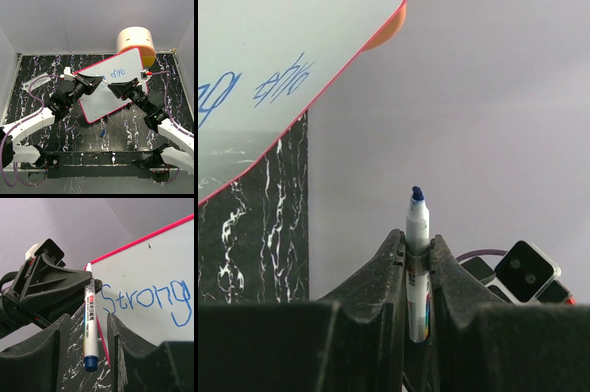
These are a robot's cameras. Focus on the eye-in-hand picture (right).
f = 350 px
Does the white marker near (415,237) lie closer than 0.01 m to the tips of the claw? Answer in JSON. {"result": false}
